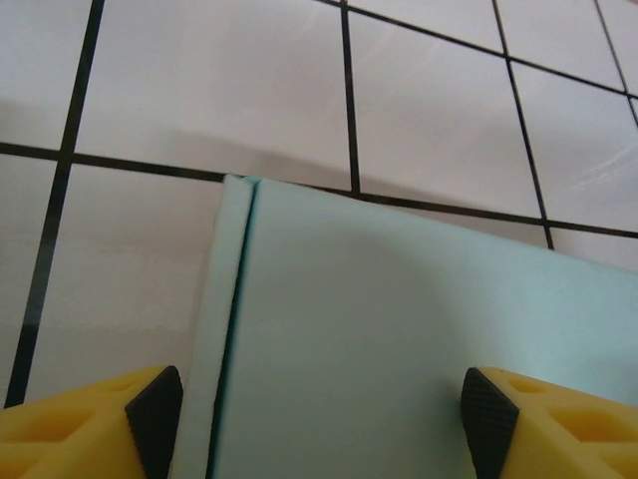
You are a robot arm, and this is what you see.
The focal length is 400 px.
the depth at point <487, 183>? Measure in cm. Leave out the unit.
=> 18.2
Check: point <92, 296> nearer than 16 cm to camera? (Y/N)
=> Y
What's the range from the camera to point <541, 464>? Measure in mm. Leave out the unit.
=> 63
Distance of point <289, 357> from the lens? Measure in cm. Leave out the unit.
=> 8.8
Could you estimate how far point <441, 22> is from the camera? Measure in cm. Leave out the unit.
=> 20.9
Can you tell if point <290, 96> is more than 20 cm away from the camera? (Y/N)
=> N
